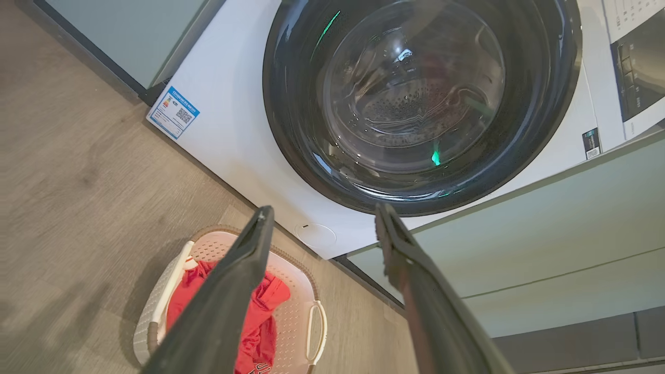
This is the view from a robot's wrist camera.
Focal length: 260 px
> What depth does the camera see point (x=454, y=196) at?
Point (x=454, y=196) sits about 50.6 centimetres away.
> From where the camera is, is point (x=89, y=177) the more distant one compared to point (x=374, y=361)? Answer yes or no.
No
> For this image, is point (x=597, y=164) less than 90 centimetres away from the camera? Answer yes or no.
Yes
